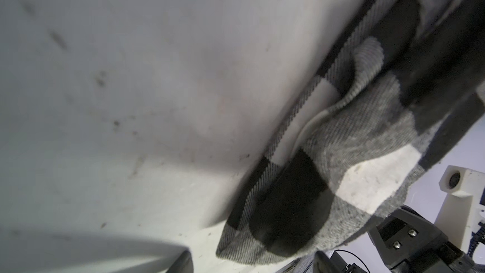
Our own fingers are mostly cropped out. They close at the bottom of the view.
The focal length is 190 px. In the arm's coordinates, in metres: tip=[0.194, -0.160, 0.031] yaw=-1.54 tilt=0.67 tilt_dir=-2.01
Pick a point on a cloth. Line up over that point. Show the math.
Cloth: pixel (394, 98)
Where the gripper would land: (250, 257)
Gap right in the picture ≈ 0.053 m
Gap up in the picture ≈ 0.071 m
Picture right, in the arm's axes = (cos(yaw), sin(yaw)) = (cos(-1.54), sin(-1.54)) = (0.031, -1.000)
Picture up, in the arm's axes = (-sin(yaw), cos(yaw)) = (1.000, 0.031)
Move = gap right × picture right + gap up × picture up = 0.053 × (0.031, -1.000) + 0.071 × (1.000, 0.031) = (0.073, -0.051) m
Target = tip + move = (0.194, -0.160) + (0.073, -0.051) = (0.267, -0.211) m
Length of the move = √(0.073² + (-0.051)²) = 0.089 m
Already lined up (within 0.02 m)? 0.089 ≥ 0.02, so no
